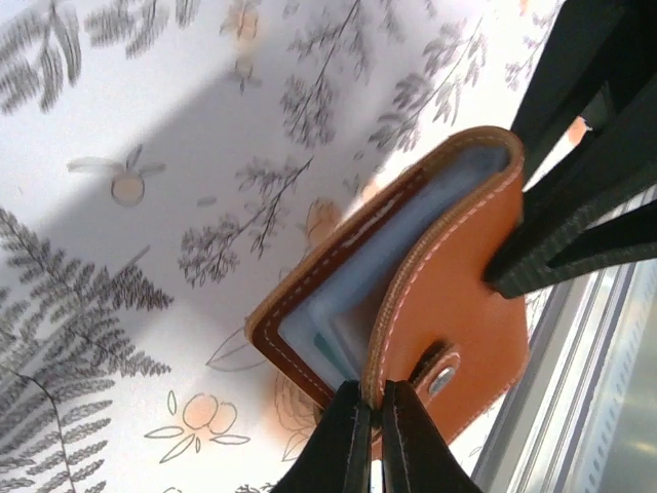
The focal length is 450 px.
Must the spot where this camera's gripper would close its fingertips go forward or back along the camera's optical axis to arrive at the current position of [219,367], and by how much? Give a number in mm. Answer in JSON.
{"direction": "forward", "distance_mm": 44}

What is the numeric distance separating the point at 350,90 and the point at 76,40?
0.09m

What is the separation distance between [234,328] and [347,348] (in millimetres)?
51

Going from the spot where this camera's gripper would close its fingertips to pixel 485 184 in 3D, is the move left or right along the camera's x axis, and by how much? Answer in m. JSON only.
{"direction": "right", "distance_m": 0.025}

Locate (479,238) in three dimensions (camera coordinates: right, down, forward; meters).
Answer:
(0.037, -0.002, 0.105)

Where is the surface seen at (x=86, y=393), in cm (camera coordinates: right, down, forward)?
(-6.0, 3.7, 11.7)

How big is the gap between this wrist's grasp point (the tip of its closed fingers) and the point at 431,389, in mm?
33

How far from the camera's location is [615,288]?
344 mm

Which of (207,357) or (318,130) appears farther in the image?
(318,130)

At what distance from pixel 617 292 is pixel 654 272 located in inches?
3.93

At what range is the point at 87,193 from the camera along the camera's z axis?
0.381 feet

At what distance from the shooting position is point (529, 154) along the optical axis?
121 mm

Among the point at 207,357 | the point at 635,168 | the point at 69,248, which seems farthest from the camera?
the point at 207,357

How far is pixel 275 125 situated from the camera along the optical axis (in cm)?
14.8

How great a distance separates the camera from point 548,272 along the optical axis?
12.2 cm

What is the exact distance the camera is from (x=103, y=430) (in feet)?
0.39

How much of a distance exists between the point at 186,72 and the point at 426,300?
93mm

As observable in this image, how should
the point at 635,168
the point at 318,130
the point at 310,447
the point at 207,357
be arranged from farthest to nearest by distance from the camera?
the point at 318,130 > the point at 207,357 > the point at 635,168 > the point at 310,447

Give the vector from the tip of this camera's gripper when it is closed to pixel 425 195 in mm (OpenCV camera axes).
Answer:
(13, -47, 12)

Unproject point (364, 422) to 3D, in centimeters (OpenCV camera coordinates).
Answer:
(0.6, 3.0, 7.6)

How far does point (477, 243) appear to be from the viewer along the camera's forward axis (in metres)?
0.11

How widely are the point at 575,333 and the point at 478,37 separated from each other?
0.21 meters

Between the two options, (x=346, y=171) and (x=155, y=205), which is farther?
(x=346, y=171)

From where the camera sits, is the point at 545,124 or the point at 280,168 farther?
the point at 280,168

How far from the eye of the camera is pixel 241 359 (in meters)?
0.14

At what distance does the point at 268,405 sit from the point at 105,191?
3.24 inches

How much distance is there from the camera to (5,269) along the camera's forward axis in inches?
4.20
